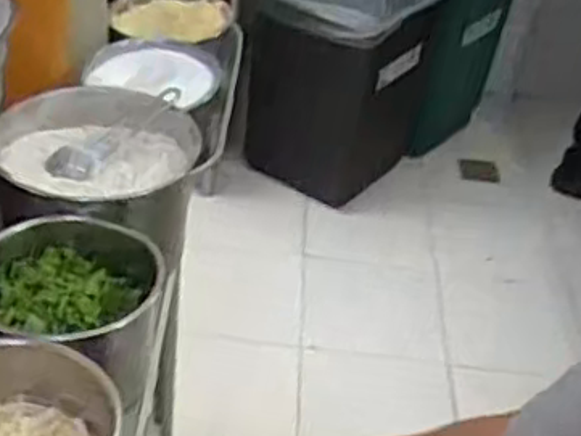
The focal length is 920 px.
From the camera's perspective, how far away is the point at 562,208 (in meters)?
2.306

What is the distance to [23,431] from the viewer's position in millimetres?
513

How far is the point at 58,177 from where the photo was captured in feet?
2.158

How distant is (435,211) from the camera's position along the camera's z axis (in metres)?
2.435

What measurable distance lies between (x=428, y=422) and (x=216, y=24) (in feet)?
3.972

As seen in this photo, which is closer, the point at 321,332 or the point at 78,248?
the point at 78,248

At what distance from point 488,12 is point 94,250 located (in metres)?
2.002

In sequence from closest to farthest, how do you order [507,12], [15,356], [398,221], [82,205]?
1. [15,356]
2. [82,205]
3. [398,221]
4. [507,12]

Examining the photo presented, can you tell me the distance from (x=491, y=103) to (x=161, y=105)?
2198mm

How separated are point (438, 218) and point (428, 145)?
362mm

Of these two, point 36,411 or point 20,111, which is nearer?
point 36,411

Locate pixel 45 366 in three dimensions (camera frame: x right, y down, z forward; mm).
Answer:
(-142, 86, 518)

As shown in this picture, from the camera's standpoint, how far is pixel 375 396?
73.88 inches

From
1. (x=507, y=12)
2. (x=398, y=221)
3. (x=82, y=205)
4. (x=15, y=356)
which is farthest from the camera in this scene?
(x=507, y=12)

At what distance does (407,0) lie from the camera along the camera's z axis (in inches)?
81.38

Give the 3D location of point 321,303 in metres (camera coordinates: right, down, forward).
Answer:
(0.065, 0.185, 1.997)

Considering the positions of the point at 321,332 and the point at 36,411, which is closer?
the point at 36,411

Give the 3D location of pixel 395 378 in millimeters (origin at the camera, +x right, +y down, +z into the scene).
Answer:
(211, 328, 1886)

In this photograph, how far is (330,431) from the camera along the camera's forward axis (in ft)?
6.018

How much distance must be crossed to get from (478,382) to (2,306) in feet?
4.976

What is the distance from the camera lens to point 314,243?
2035mm

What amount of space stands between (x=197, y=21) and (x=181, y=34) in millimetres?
21

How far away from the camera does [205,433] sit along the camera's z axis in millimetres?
1713
